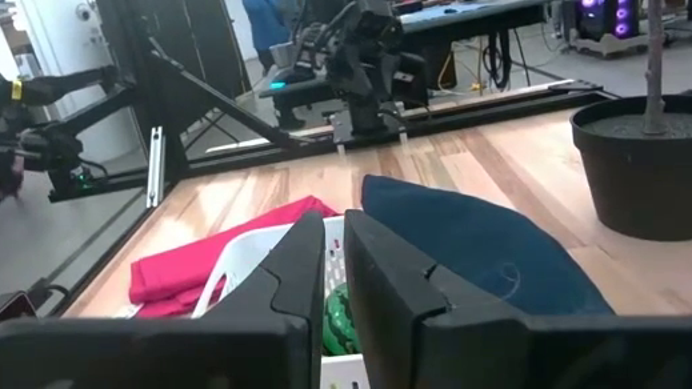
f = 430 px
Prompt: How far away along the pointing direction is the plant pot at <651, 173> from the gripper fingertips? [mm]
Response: 219

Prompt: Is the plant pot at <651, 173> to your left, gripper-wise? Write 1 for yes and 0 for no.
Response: 0

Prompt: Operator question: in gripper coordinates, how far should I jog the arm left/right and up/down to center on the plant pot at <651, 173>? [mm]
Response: 277 to the right / 81 down

